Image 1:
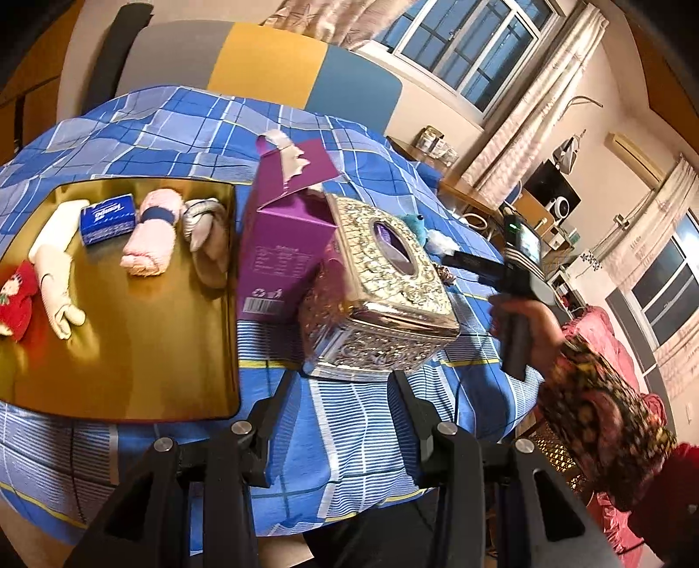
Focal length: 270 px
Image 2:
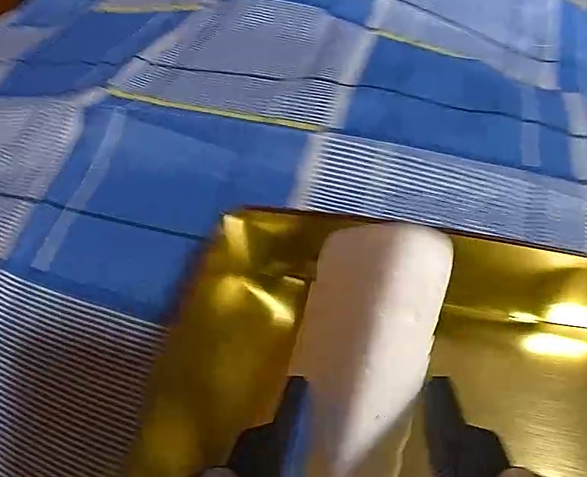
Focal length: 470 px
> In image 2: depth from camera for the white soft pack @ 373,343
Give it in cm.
I'd say 10.8 cm.
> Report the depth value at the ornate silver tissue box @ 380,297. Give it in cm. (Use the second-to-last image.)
I'd say 18.2 cm.
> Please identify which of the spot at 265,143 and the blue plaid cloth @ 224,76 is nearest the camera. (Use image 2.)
The spot at 265,143 is the nearer one.
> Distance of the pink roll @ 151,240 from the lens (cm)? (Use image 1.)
19.9 cm from the camera.
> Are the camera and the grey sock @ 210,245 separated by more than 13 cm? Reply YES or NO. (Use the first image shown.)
YES
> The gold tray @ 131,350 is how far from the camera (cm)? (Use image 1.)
About 17.2 cm from the camera.
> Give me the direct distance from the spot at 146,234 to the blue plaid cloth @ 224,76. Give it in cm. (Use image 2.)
Straight line: 14.4 cm.
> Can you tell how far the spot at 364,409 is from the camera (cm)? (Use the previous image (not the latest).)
Approximately 23.2 cm.
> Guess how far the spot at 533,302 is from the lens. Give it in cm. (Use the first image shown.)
It's 26.9 cm away.
